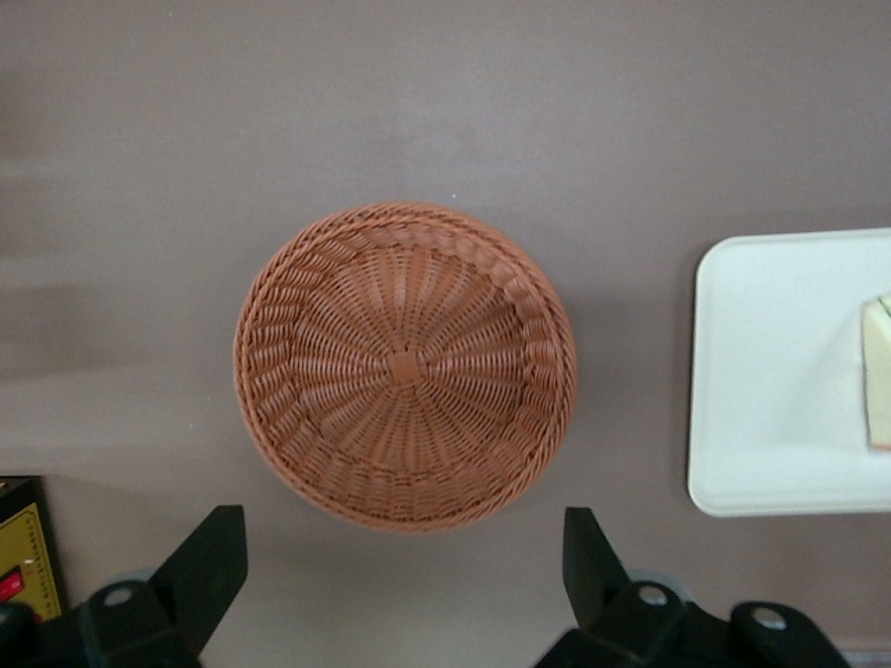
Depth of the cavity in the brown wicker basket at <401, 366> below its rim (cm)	4.8
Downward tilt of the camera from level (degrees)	77
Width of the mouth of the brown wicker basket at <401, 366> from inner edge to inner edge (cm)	27.3
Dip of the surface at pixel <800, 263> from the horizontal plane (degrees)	0
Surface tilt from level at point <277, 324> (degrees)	59
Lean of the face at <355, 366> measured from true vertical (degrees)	89
